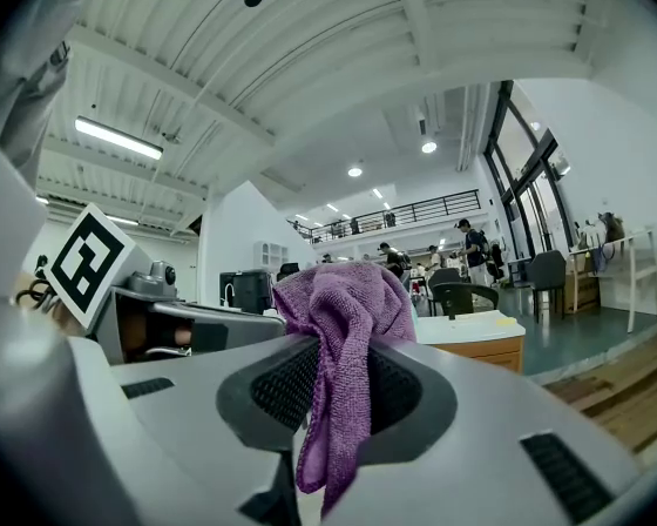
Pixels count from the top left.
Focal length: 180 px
Give me the direct distance from the purple cloth at (344, 305) to pixel (244, 173).
=> 2.87 metres
How far away does pixel (363, 214) sit from the point where this was shot?
=> 7.19 metres
What is the distance between the camera and the purple cloth at (344, 305)?
=> 0.09 metres
How much more distant than pixel (393, 308) is pixel (296, 175)?
=> 6.04 metres
how about pixel (385, 210), is it farther than 15 metres from the camera
Write 1 for yes and 0 for no.
=> 0
